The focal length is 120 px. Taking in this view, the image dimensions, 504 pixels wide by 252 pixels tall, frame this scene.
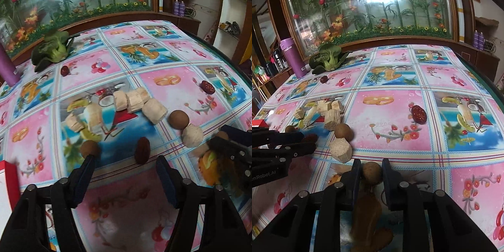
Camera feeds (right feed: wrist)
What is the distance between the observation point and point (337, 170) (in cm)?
12.9

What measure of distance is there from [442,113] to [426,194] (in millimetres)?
135

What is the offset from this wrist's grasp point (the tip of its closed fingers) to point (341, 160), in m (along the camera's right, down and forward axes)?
(-0.036, -0.003, 0.001)

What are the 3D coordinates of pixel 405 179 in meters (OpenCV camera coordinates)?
(0.028, 0.055, 0.113)

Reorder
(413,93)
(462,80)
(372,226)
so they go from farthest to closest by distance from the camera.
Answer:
(462,80) → (413,93) → (372,226)

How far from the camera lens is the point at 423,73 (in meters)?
0.261

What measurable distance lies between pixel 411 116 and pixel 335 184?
13.7cm

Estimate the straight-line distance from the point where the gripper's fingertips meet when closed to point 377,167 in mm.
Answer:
17

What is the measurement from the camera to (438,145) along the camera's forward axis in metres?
0.133

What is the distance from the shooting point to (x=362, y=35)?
0.985 m

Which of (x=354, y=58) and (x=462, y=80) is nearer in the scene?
(x=462, y=80)

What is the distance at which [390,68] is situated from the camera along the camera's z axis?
30.1cm

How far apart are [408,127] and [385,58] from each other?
0.320 meters

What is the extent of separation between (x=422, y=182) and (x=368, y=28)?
4.450ft

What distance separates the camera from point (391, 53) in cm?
38.6

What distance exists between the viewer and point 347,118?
0.188 metres

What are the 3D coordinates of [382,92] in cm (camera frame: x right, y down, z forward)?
(0.8, -6.4, 22.1)

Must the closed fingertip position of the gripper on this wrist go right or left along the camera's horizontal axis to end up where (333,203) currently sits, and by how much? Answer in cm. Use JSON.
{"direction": "left", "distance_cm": 1.9}

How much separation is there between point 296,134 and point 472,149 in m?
0.255

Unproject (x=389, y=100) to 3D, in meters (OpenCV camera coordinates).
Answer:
(0.020, -0.043, 0.201)

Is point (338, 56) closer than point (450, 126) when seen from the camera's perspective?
No

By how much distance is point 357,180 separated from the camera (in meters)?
0.086

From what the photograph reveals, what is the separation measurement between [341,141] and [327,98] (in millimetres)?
145

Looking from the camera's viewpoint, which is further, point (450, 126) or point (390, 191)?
point (450, 126)

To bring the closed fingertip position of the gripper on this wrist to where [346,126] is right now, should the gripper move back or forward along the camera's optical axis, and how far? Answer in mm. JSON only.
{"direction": "forward", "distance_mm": 23}

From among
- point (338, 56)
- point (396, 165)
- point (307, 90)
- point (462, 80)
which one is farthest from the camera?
point (338, 56)

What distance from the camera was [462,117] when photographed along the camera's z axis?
0.155 meters
